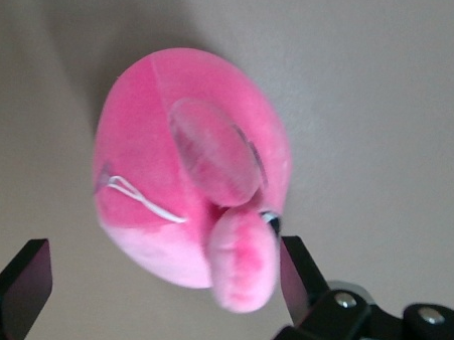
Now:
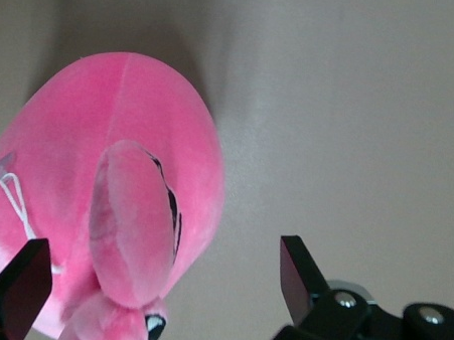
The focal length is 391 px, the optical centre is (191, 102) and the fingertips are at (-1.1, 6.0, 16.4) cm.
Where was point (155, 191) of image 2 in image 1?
[215, 116]
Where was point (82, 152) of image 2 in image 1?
[155, 132]
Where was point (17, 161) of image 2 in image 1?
[114, 166]
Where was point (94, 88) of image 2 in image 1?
[139, 88]
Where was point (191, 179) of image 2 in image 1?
[244, 114]
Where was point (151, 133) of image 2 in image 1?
[196, 95]
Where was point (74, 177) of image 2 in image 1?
[159, 151]
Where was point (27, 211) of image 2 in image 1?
[141, 193]
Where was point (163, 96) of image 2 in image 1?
[191, 67]
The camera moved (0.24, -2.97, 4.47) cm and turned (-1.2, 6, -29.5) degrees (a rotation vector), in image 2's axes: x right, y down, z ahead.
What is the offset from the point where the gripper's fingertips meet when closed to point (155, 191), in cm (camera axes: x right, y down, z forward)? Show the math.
In image 1: (215, 116)
Lens distortion: small
With the camera's turn undone = (215, 116) rotated by (1.2, -6, 29.5) degrees = (168, 108)
Disparity in y = 108 − 191 = -83 px
Pixels from centre = 108 − 102 = 6 px
Depth = (focal length × move down − pixels from centre × move ahead) / disparity = (391 × (-2.97) − 6 × 4.47) / (-83) = (-1161.27 − 26.82) / (-83) = -1188.09 / (-83) = 14.3 cm
Right of the camera = (x − centre x) × depth / focal length = (155 − 191) × 14.3 / 391 = -1.3 cm
Down from the camera = (y − centre y) × depth / focal length = (191 − 102) × 14.3 / 391 = 3.3 cm
Offset = (right, down, depth) − fingertips = (-1.3, 3.3, 14.3) − (-1.1, 6.0, 16.4) = (-0.2, -2.7, -2.1) cm
Between the fingers? no
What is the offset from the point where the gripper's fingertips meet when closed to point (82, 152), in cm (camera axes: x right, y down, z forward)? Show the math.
In image 1: (155, 132)
Lens distortion: small
With the camera's turn undone = (155, 132) rotated by (1.2, -6, 29.5) degrees = (107, 92)
Disparity in y = 92 − 152 = -60 px
Pixels from centre = 92 − 102 = -10 px
Depth = (focal length × move down − pixels from centre × move ahead) / disparity = (391 × (-2.97) − (-10) × 4.47) / (-60) = (-1161.27 − (-44.7)) / (-60) = -1116.57 / (-60) = 18.6 cm
Right of the camera = (x − centre x) × depth / focal length = (82 − 191) × 18.6 / 391 = -5.2 cm
Down from the camera = (y − centre y) × depth / focal length = (152 − 102) × 18.6 / 391 = 2.4 cm
Offset = (right, down, depth) − fingertips = (-5.2, 2.4, 18.6) − (-1.1, 6.0, 16.4) = (-4.1, -3.6, 2.2) cm
Between the fingers? no
